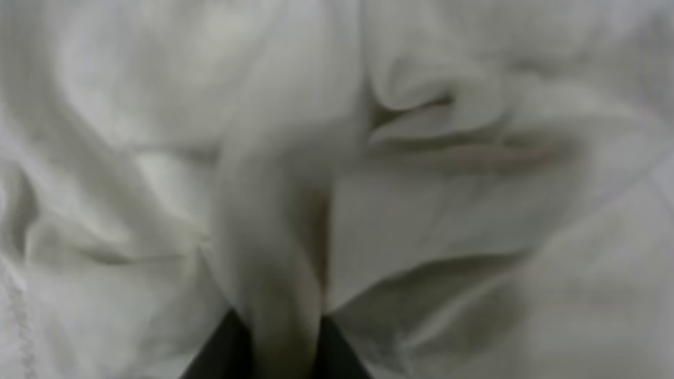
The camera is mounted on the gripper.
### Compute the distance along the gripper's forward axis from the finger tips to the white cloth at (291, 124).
About 0.7 in.

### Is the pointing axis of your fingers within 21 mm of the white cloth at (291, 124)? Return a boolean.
False

